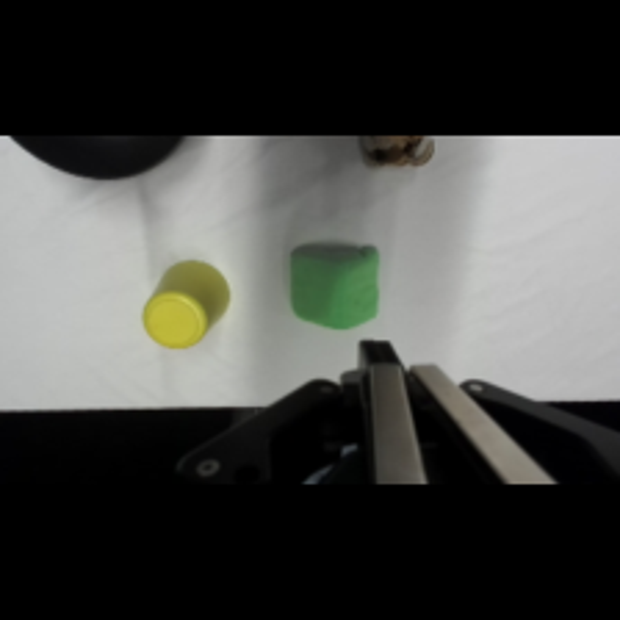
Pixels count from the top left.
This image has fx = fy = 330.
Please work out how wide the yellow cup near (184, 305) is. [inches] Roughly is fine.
4 inches
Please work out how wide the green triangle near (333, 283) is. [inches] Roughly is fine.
4 inches
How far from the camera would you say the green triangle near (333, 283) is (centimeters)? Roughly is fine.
35 centimeters
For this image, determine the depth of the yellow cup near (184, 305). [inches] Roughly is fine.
12 inches
